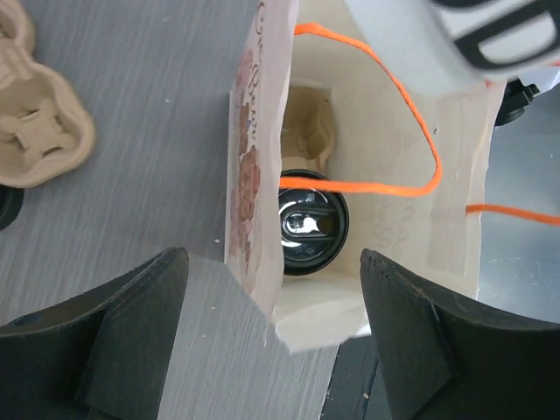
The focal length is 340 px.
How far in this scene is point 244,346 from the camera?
0.42m

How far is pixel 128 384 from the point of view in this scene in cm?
8.8

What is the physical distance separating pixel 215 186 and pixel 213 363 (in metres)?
0.21

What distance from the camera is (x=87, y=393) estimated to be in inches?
2.75

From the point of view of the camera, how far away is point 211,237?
411mm

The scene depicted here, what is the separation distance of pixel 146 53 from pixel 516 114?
414 millimetres

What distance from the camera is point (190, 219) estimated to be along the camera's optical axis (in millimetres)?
405

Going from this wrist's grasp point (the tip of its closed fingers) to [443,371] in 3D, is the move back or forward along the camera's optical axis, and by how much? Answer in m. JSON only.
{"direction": "back", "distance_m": 0.075}

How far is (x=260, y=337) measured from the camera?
1.399 feet

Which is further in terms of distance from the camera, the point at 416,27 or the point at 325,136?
the point at 325,136

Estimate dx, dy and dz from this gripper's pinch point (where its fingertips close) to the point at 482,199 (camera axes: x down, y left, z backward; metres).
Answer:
(-0.025, -0.122, -0.051)

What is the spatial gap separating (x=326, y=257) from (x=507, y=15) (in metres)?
0.23

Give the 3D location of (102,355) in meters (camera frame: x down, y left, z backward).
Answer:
(0.032, 0.040, -0.076)

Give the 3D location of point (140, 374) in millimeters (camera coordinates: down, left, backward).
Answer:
(46, 40, -96)

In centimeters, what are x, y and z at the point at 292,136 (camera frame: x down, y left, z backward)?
(-9.0, -1.4, -41.6)

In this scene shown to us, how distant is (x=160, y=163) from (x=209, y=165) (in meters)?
0.06

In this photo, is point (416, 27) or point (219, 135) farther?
point (219, 135)

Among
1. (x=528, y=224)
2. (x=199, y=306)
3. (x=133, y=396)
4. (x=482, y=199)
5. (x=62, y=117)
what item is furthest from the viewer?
(x=528, y=224)

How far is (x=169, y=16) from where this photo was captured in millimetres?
398

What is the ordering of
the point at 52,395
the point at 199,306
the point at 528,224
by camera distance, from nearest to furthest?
the point at 52,395, the point at 199,306, the point at 528,224

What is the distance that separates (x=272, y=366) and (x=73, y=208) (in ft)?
0.98

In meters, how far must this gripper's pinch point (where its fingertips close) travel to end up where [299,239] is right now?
0.13

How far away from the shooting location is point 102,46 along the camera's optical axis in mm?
381

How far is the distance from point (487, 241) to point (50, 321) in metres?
0.56

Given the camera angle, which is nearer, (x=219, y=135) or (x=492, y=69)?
(x=492, y=69)

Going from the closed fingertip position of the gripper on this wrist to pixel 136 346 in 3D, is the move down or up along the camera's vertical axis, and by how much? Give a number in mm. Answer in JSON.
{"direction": "down", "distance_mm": 19}

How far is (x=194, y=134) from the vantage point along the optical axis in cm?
40.6
